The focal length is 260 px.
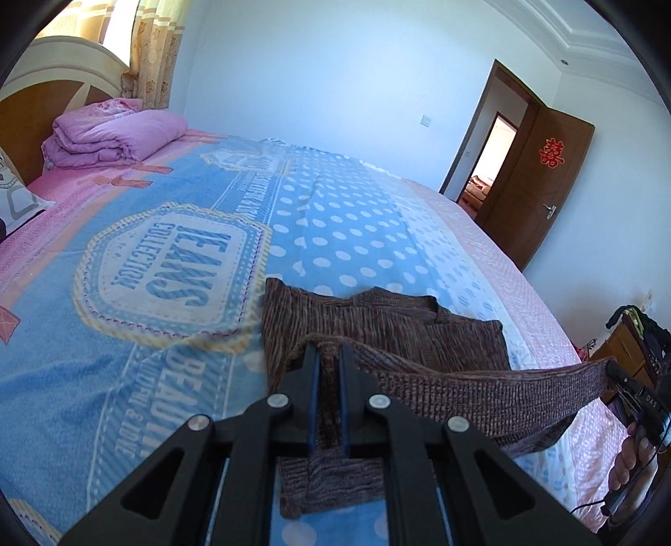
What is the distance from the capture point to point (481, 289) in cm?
57.8

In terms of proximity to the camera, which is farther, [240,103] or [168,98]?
[240,103]

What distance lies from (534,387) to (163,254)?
0.50m

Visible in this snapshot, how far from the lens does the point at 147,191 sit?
46.0 centimetres

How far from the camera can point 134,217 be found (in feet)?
1.26

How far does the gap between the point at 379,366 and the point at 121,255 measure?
408 mm

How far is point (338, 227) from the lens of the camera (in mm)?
583

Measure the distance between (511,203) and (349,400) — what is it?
3.01 meters

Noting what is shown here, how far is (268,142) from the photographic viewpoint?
1113 mm

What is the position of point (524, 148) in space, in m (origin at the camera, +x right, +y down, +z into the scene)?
(2.163, -1.508, 1.888)

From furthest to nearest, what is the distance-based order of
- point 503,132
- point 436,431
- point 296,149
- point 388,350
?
point 503,132, point 296,149, point 388,350, point 436,431

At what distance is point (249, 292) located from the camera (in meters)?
0.35

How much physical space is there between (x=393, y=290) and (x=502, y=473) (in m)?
0.42

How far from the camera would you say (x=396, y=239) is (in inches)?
24.21

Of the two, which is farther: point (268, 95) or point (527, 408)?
point (268, 95)

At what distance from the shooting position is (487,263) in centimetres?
73.8

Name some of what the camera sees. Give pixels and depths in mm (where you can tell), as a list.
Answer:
- bedside cabinet (629, 344)
- bed sheet (335, 218): 609 mm
- wooden door (541, 176)
- pillow (16, 197)
- brown knitted garment (390, 327): 363 mm
- folded pink quilt (113, 134)

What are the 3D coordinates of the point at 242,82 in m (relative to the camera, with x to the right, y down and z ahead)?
(-0.691, -1.646, 1.512)
